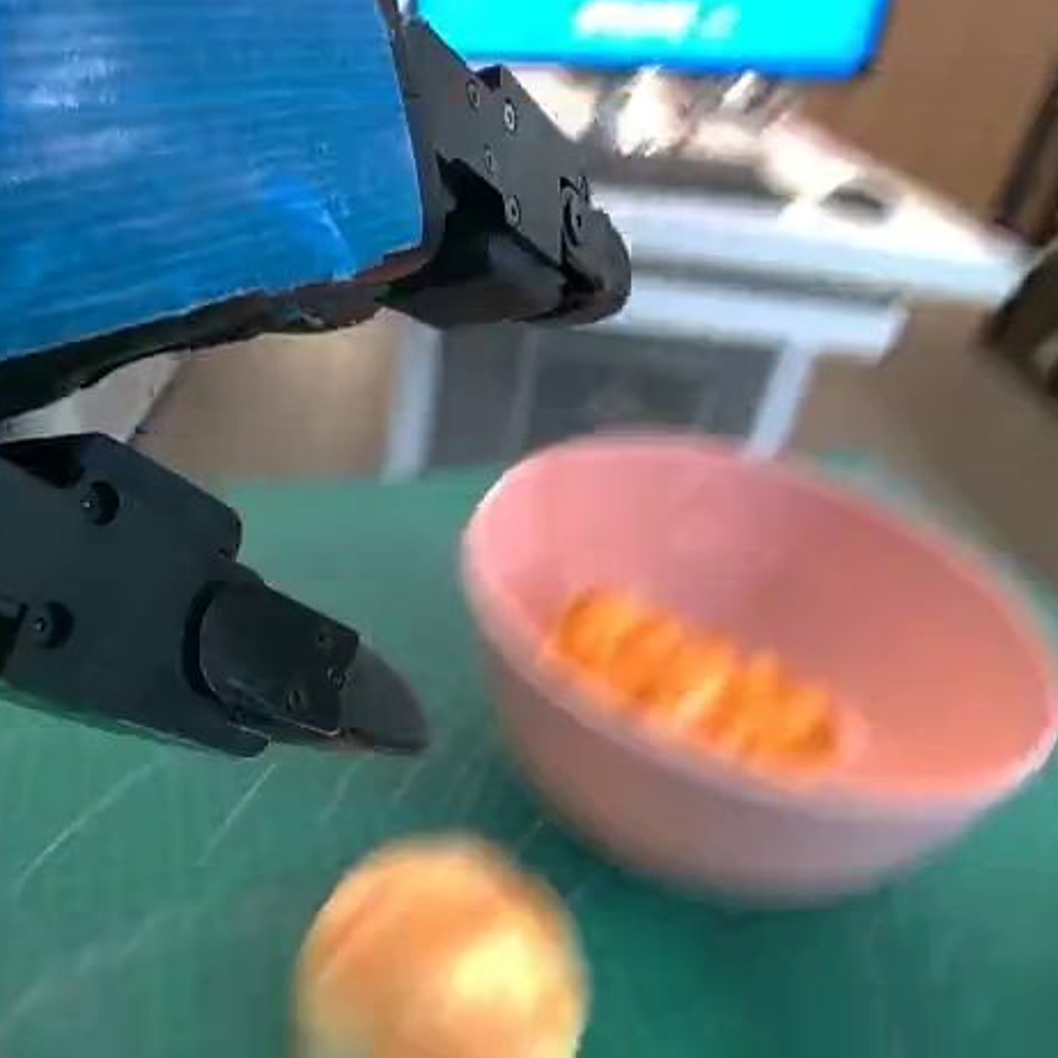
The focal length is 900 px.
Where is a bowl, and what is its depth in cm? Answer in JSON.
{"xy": [861, 611], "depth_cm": 35.2}
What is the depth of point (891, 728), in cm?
32.8
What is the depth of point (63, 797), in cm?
30.3
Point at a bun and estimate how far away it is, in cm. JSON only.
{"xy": [444, 958], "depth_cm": 21.6}
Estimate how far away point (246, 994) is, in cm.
25.6
